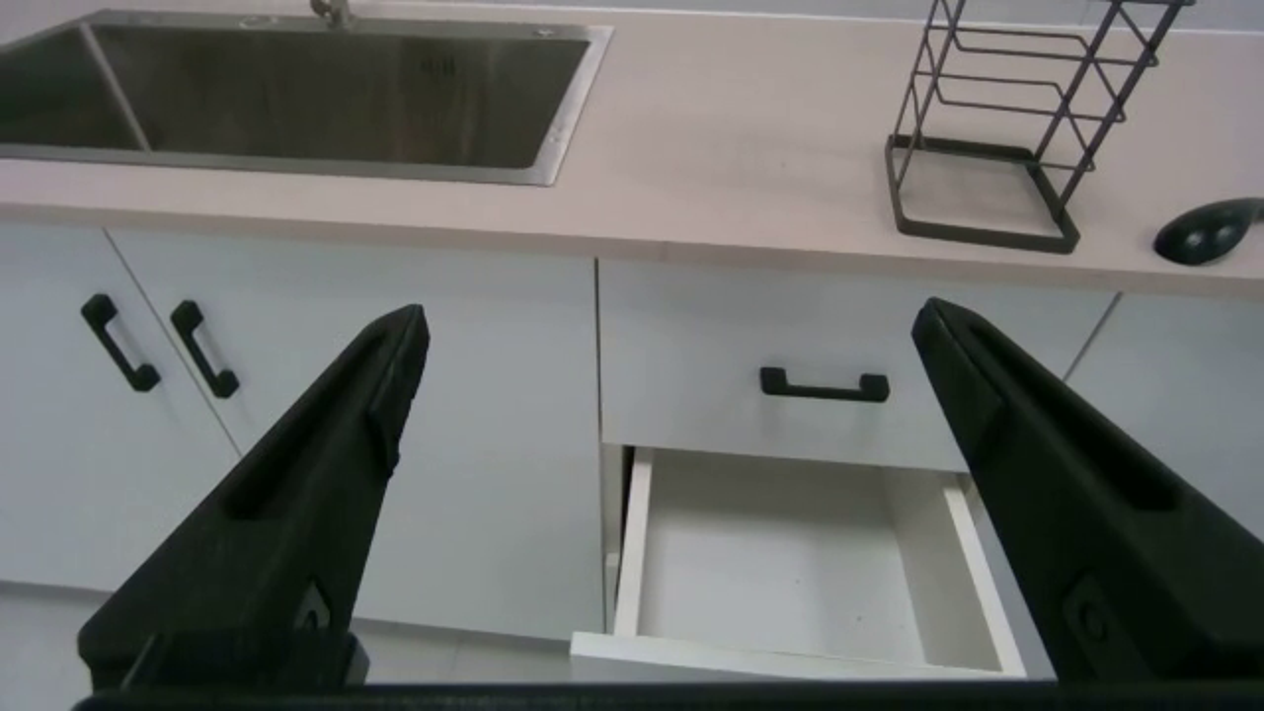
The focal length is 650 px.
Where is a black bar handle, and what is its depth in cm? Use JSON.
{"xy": [186, 316], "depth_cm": 53.5}
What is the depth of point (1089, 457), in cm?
9.1
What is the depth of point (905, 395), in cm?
53.7
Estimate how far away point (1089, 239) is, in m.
0.45
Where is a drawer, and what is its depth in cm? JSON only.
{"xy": [804, 573], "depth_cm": 70.4}
